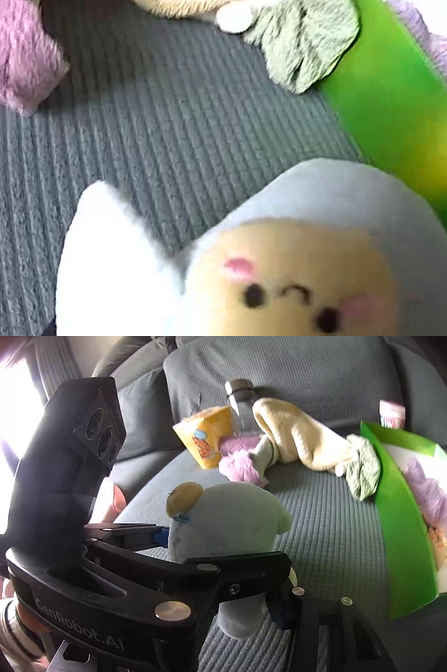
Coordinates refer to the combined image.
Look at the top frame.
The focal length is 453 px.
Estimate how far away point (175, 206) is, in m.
0.197
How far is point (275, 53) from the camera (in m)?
0.256
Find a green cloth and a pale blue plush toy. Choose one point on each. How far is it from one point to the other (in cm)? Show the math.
Green cloth: pixel (306, 28), depth ≈ 25.7 cm
Pale blue plush toy: pixel (262, 331), depth ≈ 6.6 cm
Offset in the image plane ≈ 11.5 cm
Depth offset = 25.7 − 6.6 = 19.1 cm
Total distance = √(offset in the image plane² + depth offset²) = √(11.5² + 19.1²) = 22.3 cm
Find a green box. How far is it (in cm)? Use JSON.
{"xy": [424, 117], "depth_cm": 23.0}
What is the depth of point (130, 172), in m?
0.196
